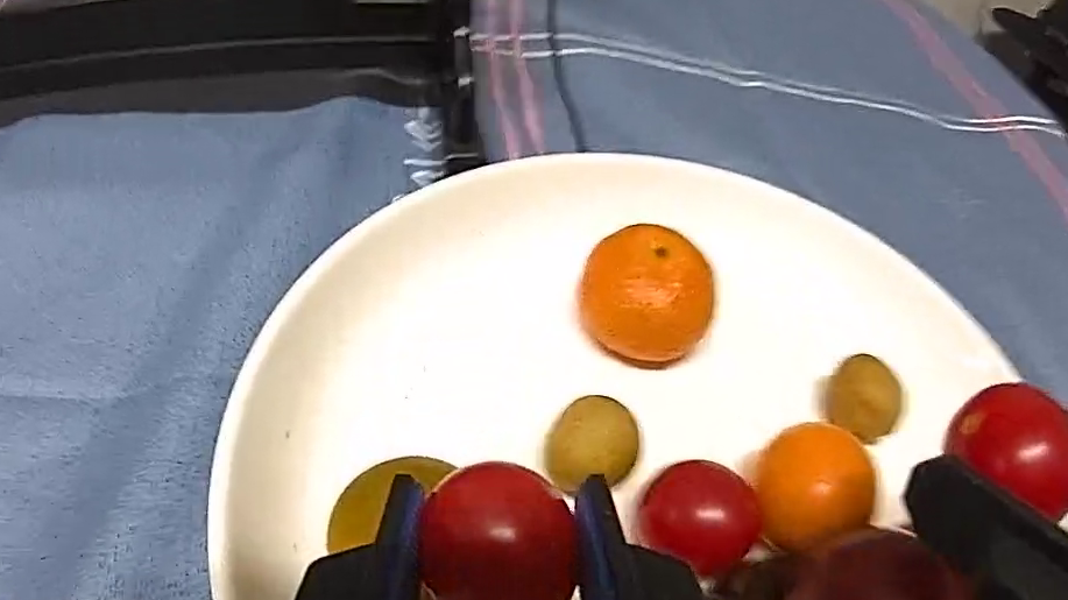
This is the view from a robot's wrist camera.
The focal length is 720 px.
**Would the orange fruit at <645, 288> make it through a 2 cm-wide passage? Write 1 for yes and 0 for no.**
0

**camera to the white plate distance pls
I need it in centimetres. A rough figure will do.**
21

**Which is at a greater distance from the camera, the yellow-green fruit at <594, 436> or the orange fruit at <645, 288>?**
orange fruit

